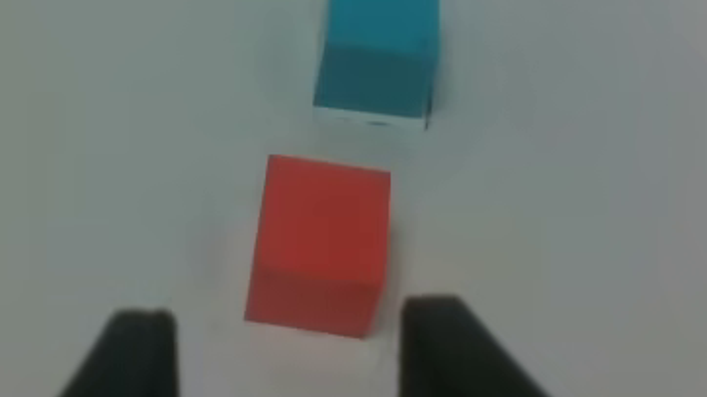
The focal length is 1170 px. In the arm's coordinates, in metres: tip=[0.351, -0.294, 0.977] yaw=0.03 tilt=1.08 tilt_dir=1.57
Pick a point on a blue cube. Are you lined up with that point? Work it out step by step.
Blue cube: pixel (383, 42)
Spot straight below the gripper: below the picture
Gap right in the picture ≈ 0.059 m
Gap up in the picture ≈ 0.206 m
Picture right, in the arm's axes = (cos(yaw), sin(yaw)) = (cos(0.03), sin(0.03)) = (1.000, 0.030)
Picture up, in the arm's axes = (-sin(yaw), cos(yaw)) = (-0.030, 1.000)
Move = gap right × picture right + gap up × picture up = 0.059 × (1.000, 0.030) + 0.206 × (-0.030, 1.000) = (0.053, 0.208) m
Goal = tip + move = (0.351, -0.294) + (0.053, 0.208) = (0.404, -0.086) m
Distance to move = √(0.053² + 0.208²) = 0.215 m
Lined up (within 0.02 m)? 0.215 ≥ 0.02, so no
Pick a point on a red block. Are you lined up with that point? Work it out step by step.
Red block: pixel (319, 264)
Spot straight below the gripper: below the picture
Gap right in the picture ≈ 0.033 m
Gap up in the picture ≈ 0.120 m
Picture right, in the arm's axes = (cos(yaw), sin(yaw)) = (cos(0.03), sin(0.03)) = (1.000, 0.030)
Picture up, in the arm's axes = (-sin(yaw), cos(yaw)) = (-0.030, 1.000)
Move = gap right × picture right + gap up × picture up = 0.033 × (1.000, 0.030) + 0.120 × (-0.030, 1.000) = (0.029, 0.121) m
Goal = tip + move = (0.351, -0.294) + (0.029, 0.121) = (0.380, -0.173) m
Distance to move = √(0.029² + 0.121²) = 0.124 m
Lined up (within 0.02 m)? 0.124 ≥ 0.02, so no
